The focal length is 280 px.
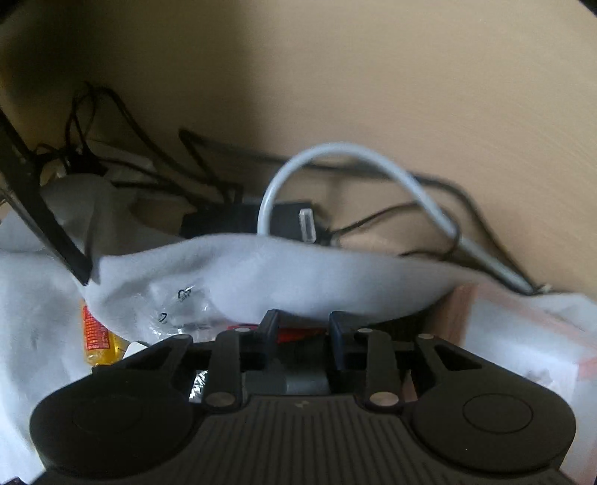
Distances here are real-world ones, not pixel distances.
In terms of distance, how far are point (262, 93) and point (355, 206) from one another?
0.108 meters

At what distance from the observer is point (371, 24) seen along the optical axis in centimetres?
9.8

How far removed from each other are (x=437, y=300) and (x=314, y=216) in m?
0.118

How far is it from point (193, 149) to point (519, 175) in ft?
0.851

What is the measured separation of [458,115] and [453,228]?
0.253 feet

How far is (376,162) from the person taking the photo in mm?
154

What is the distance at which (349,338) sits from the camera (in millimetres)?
96

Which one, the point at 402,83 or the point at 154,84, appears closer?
the point at 402,83

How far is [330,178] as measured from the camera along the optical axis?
196 mm

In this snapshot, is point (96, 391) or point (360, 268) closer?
point (96, 391)

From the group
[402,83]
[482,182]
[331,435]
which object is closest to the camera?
[331,435]

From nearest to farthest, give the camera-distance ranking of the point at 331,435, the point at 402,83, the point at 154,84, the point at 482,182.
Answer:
the point at 331,435 → the point at 402,83 → the point at 482,182 → the point at 154,84

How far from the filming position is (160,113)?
0.202 metres

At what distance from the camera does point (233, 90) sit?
0.529ft

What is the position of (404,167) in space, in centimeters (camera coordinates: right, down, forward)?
(6.7, -5.7, 16.5)

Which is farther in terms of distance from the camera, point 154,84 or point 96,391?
point 154,84

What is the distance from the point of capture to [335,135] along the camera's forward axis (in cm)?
16.7

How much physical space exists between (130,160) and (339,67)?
0.845ft

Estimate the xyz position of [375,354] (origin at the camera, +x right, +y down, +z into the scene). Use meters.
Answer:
(0.022, 0.029, 0.077)

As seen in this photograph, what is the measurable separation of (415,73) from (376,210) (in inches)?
4.36

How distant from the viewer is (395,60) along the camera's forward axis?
0.361ft

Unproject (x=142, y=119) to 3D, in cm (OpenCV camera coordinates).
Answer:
(-15.4, -13.2, 21.4)

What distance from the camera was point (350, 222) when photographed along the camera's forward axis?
228 millimetres
